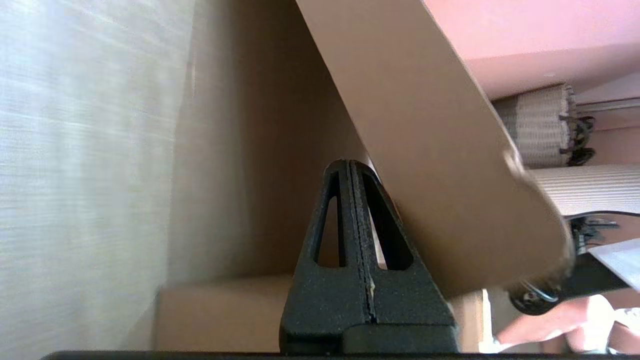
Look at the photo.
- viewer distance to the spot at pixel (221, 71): 20 cm
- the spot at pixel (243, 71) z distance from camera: 22 cm
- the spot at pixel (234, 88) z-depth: 21 cm
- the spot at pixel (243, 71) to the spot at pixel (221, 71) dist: 2 cm
